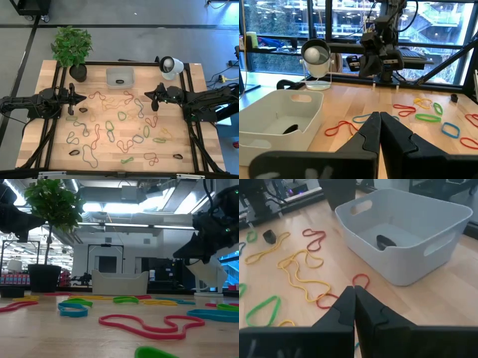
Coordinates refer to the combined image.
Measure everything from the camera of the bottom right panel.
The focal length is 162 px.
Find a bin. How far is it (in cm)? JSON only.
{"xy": [405, 229], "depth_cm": 35.3}
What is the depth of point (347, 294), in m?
0.09
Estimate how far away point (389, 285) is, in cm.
25.7
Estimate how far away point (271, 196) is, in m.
0.60
